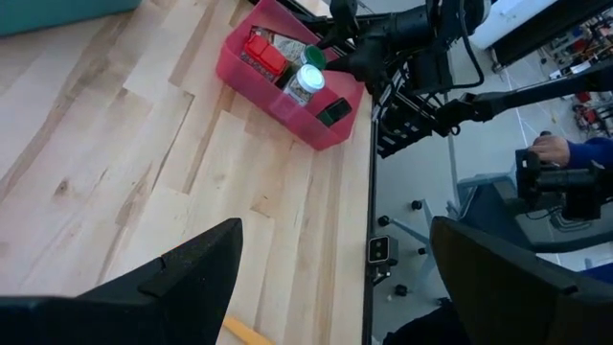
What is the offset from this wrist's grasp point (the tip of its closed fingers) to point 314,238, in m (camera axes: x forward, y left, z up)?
(0.395, 0.001, -0.083)

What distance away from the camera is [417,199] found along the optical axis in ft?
7.103

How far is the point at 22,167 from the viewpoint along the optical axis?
1.057 feet

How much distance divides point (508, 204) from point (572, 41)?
16.253ft

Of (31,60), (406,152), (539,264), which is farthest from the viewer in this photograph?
(406,152)

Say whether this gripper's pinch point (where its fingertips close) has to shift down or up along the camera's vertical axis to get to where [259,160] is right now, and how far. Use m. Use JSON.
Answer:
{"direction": "up", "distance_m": 0.043}

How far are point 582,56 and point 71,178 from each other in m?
6.550

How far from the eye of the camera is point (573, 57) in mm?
4851

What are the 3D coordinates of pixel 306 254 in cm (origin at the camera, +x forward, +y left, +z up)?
(48.5, 0.5, -12.3)

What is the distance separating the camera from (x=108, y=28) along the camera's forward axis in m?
0.432

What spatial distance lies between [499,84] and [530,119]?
77.9cm

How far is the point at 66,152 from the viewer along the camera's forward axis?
349 mm

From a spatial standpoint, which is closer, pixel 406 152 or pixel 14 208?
pixel 14 208

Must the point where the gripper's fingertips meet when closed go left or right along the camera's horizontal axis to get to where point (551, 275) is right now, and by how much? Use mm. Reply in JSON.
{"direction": "right", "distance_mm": 41}

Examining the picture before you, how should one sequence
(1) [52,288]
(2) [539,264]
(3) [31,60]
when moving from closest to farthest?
(2) [539,264], (1) [52,288], (3) [31,60]

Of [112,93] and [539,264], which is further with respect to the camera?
[112,93]

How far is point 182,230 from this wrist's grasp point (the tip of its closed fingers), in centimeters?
33.3

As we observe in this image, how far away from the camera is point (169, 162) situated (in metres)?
0.413

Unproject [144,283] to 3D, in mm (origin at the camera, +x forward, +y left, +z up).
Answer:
(62, 33, -22)

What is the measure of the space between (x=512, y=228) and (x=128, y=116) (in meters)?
1.847

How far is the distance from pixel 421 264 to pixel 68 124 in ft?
6.347

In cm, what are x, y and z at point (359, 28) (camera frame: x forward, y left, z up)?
(51.4, -8.4, 24.4)

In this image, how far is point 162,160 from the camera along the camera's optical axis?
1.342ft

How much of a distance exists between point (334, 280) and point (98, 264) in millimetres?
324

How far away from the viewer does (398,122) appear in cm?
86.0

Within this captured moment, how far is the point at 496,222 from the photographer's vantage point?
156.5 centimetres

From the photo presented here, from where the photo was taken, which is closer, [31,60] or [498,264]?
[498,264]
